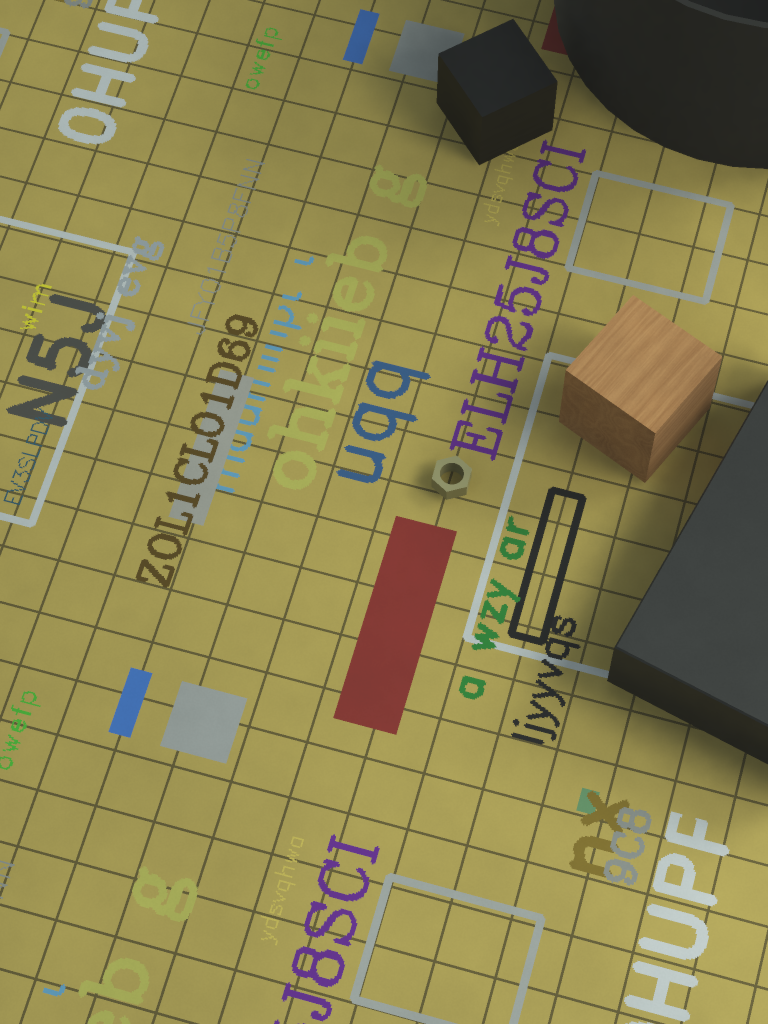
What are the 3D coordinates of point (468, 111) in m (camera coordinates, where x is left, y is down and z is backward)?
(-0.039, -0.186, -1.242)

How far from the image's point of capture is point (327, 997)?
109.2 centimetres

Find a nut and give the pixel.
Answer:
(454, 467)

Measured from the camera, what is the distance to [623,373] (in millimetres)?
1161

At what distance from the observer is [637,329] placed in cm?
117.1

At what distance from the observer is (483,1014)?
1089 millimetres

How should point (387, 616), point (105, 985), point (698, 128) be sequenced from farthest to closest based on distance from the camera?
point (698, 128) → point (387, 616) → point (105, 985)

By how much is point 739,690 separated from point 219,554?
237mm

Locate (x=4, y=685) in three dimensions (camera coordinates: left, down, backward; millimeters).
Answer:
(163, 75, -1150)

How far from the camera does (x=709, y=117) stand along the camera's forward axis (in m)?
1.232

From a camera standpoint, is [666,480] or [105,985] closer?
[105,985]

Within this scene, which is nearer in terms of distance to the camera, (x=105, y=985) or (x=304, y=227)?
(x=105, y=985)

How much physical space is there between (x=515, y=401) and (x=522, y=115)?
0.139m

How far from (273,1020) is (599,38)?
1.558 ft

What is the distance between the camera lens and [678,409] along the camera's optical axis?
1.158 m

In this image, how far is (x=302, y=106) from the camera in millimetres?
1278

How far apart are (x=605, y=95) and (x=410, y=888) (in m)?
0.399

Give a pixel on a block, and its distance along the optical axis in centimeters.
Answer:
(639, 388), 115.8 centimeters

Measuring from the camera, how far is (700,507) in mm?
1144
